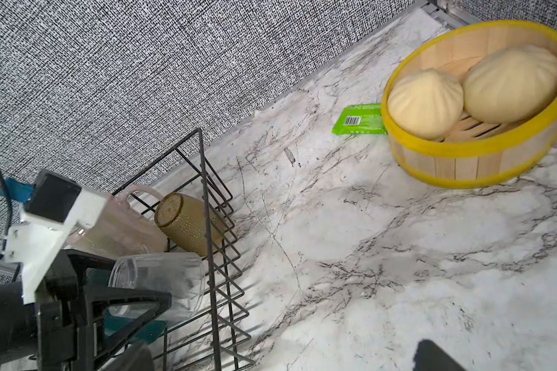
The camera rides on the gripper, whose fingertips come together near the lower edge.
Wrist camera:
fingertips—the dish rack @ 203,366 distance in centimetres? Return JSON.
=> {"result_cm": 30.4}
